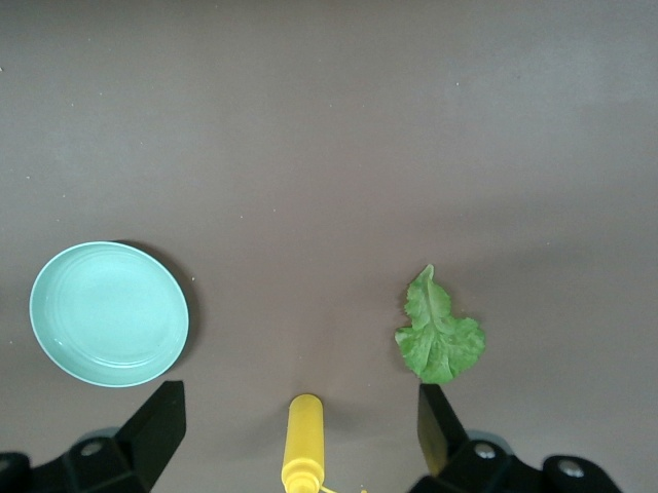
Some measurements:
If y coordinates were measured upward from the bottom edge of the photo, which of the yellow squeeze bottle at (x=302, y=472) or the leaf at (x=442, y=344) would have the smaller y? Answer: the yellow squeeze bottle
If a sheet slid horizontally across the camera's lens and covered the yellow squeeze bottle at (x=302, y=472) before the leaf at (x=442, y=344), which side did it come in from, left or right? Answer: left
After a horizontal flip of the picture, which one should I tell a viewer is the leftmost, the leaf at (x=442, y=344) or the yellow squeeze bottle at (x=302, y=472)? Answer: the leaf
